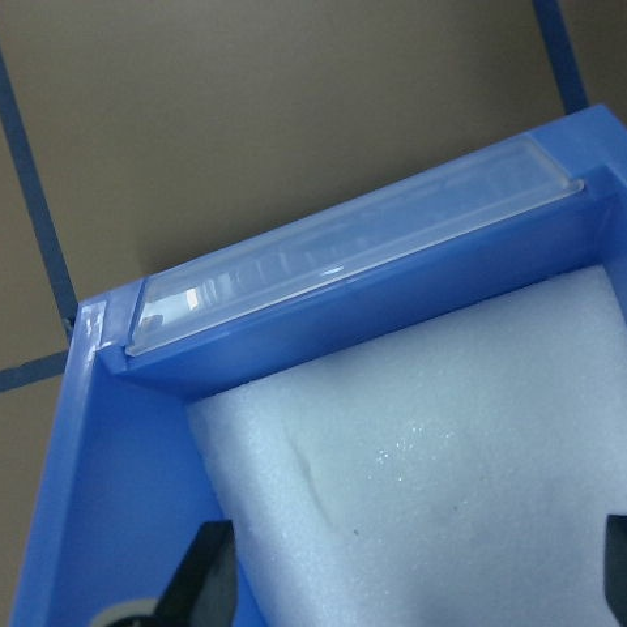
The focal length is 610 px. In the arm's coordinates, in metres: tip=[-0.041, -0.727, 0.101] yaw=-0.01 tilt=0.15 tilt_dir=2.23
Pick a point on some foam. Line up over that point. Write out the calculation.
Foam: at (426, 476)
Spot straight below the gripper: (419, 463)
Error right in the image ≈ 0.003 m
Error up in the image ≈ -0.005 m
Image right, in the arm's axes = (cos(yaw), sin(yaw)) = (cos(-0.01), sin(-0.01)) = (1.000, -0.010)
Image up, in the arm's axes = (-sin(yaw), cos(yaw)) = (0.010, 1.000)
Move = error right × image right + error up × image up = 0.003 × (1.000, -0.010) + (-0.005) × (0.010, 1.000) = (0.003, -0.005) m
Target = tip + move = (-0.041, -0.727) + (0.003, -0.005) = (-0.038, -0.732) m
Length of the move = √(0.003² + (-0.005)²) = 0.006 m
Lined up to begin with (within 0.02 m)? 0.006 < 0.02, so yes
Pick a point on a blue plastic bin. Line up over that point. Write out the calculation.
Blue plastic bin: at (127, 497)
Spot straight below the gripper: (419, 463)
Error right in the image ≈ -0.094 m
Error up in the image ≈ 0.000 m
Image right, in the arm's axes = (cos(yaw), sin(yaw)) = (cos(-0.01), sin(-0.01)) = (1.000, -0.010)
Image up, in the arm's axes = (-sin(yaw), cos(yaw)) = (0.010, 1.000)
Move = error right × image right + error up × image up = -0.094 × (1.000, -0.010) + 0.000 × (0.010, 1.000) = (-0.094, 0.001) m
Target = tip + move = (-0.041, -0.727) + (-0.094, 0.001) = (-0.135, -0.726) m
Length of the move = √((-0.094)² + 0.001²) = 0.094 m
Lined up to begin with (within 0.02 m)? 0.094 ≥ 0.02, so no
